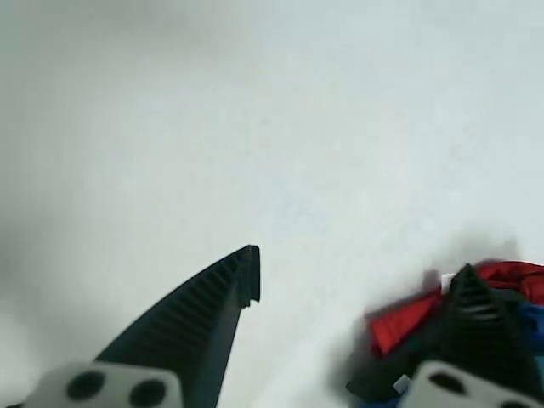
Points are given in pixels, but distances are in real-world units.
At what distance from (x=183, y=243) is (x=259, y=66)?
0.136 meters

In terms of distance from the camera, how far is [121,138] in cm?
26.2

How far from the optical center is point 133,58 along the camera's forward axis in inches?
10.12

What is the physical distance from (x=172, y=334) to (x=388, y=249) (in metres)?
0.242

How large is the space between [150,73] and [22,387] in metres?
0.235

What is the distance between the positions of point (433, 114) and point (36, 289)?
311 millimetres

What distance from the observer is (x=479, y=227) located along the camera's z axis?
313 mm

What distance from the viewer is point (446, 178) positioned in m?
0.303

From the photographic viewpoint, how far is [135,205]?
268 mm

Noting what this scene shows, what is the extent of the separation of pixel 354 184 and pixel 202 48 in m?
0.145

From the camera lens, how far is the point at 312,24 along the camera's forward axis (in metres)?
0.271

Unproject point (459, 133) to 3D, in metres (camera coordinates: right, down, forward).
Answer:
(0.148, -0.051, 0.300)

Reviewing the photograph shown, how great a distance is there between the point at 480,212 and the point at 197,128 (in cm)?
23.2

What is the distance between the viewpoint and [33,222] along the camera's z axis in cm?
25.8

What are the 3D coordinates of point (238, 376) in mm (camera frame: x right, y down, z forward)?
(-22, 136, 295)

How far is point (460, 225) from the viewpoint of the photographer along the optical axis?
1.017ft

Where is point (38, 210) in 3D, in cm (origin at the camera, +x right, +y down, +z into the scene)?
(-15.2, 0.8, 25.8)

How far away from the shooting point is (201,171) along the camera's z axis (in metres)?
0.272
